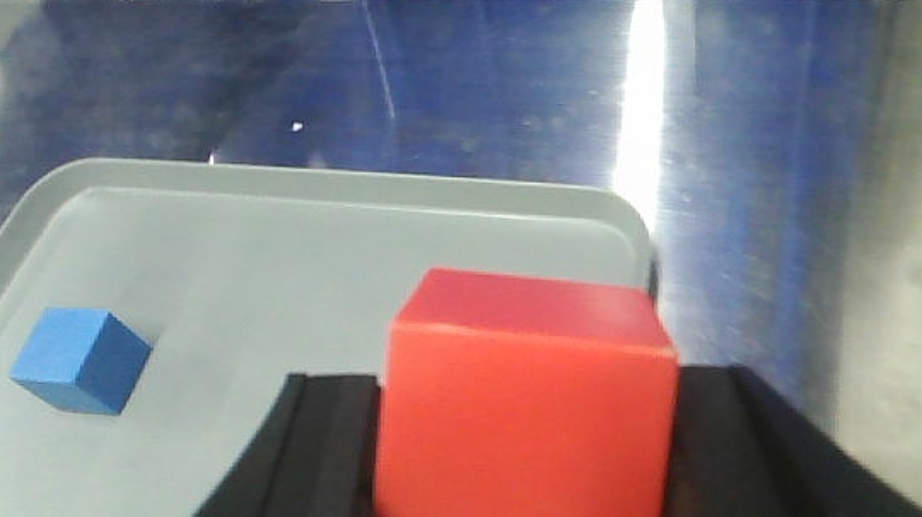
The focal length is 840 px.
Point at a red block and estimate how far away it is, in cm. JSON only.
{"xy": [528, 396], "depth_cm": 9.7}
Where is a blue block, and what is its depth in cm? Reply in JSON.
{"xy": [81, 359], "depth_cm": 36.1}
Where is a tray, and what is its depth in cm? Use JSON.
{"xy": [260, 273], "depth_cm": 41.6}
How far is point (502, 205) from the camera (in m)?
0.400
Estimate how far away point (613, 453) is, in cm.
9.8
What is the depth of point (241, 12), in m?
0.567
